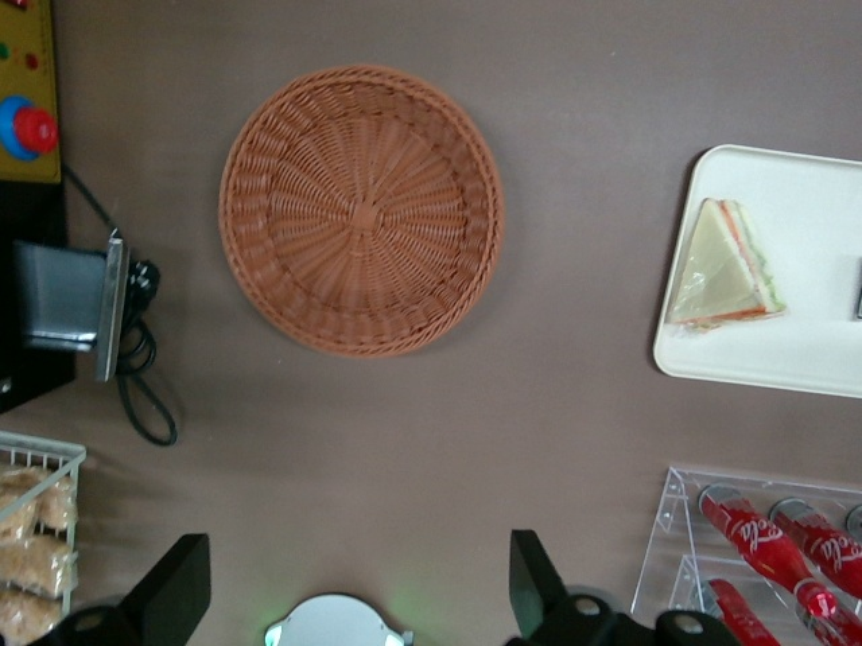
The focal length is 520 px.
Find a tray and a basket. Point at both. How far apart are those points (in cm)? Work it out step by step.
Tray: pixel (803, 198), depth ≈ 58.2 cm
Basket: pixel (360, 205), depth ≈ 57.1 cm
Difference across the image ≈ 49.5 cm
Depth difference = 58.2 - 57.1 = 1.1 cm
Straight-line distance = sqrt(difference across the image^2 + depth difference^2) = sqrt(49.5^2 + 1.1^2) = 49.5 cm
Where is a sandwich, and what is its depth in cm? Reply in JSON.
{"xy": [725, 285], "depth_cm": 55.3}
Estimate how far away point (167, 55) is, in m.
0.551
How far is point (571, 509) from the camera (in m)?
0.676
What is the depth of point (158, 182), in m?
0.581
